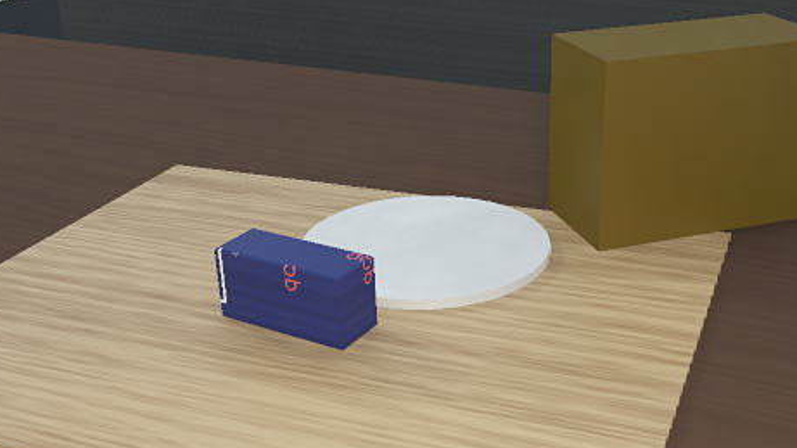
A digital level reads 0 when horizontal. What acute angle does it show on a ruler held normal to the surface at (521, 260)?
90 deg
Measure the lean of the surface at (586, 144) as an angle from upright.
0 deg
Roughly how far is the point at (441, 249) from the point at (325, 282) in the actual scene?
8 centimeters
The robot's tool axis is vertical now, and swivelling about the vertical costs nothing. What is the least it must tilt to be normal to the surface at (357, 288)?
90 deg
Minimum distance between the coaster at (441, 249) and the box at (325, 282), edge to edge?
1 centimeter
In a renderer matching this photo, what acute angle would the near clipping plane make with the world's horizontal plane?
67 deg
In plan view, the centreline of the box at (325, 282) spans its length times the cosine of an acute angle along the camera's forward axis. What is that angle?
57 deg
